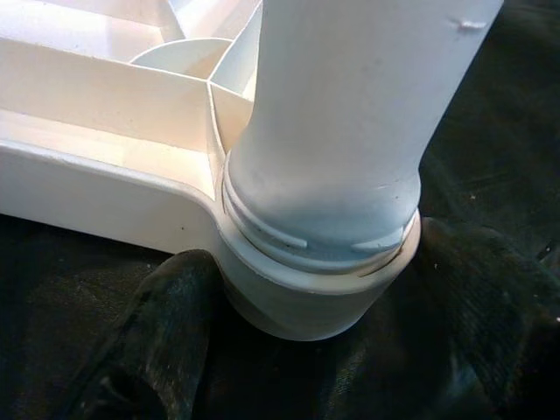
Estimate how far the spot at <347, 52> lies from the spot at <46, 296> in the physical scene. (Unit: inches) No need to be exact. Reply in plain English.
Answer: The actual distance between the spot at <46, 296> and the spot at <347, 52> is close to 4 in.
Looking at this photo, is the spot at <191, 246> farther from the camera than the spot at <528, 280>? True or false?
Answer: True
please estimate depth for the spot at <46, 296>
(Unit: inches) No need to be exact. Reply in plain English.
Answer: By my estimate, the spot at <46, 296> is 4 in from the camera.
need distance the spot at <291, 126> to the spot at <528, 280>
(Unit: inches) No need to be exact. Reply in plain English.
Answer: From the spot at <291, 126> to the spot at <528, 280> it is 2 in.
